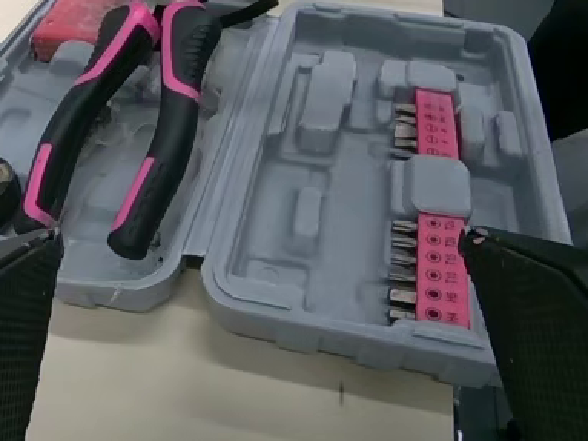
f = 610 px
Input: What's the distance from my viewpoint to the tape measure at <74, 9>? [centimeters]
Output: 29.2 centimetres.
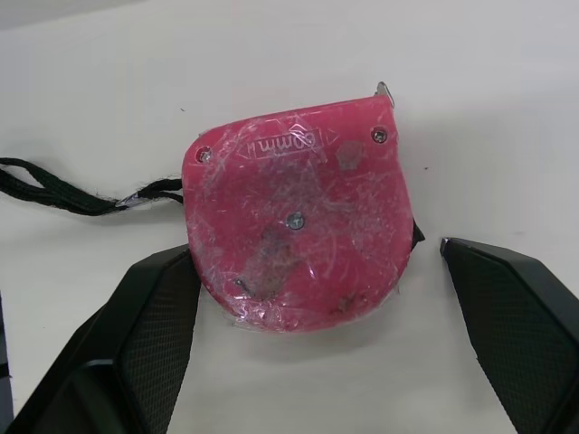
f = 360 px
Input: What's the distance from my viewpoint to the black strap at <63, 200>? [centimeters]
Output: 10.7 centimetres.
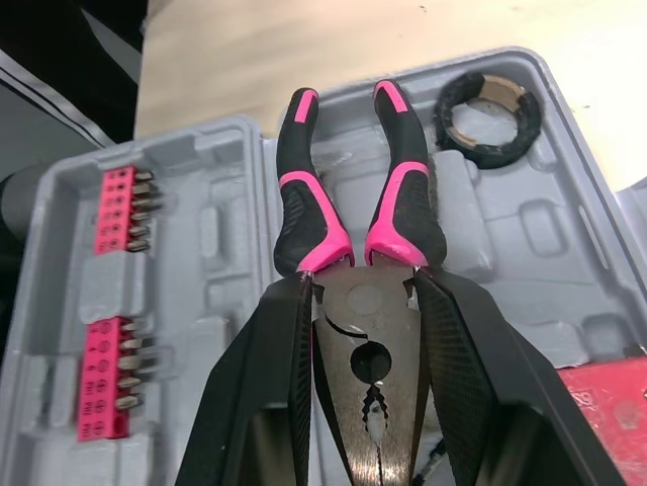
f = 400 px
Input: What's the distance from my viewpoint to the pliers at <406, 218>? [centimeters]
Output: 11.3 centimetres.
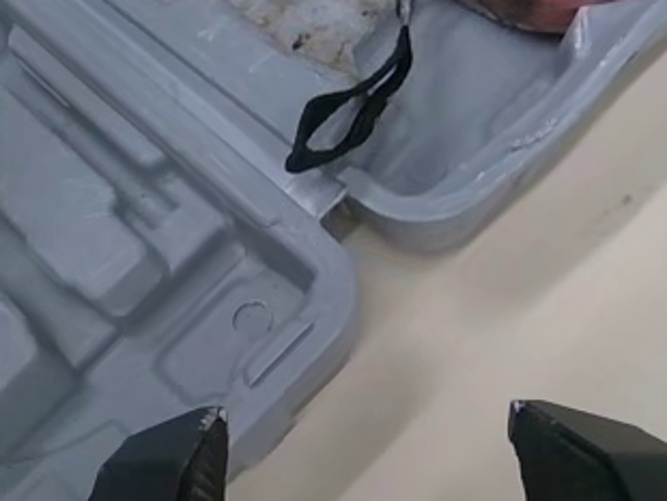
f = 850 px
Input: What's the distance from my viewpoint to point <123, 355>? [centimeters]
Output: 16.4 centimetres.
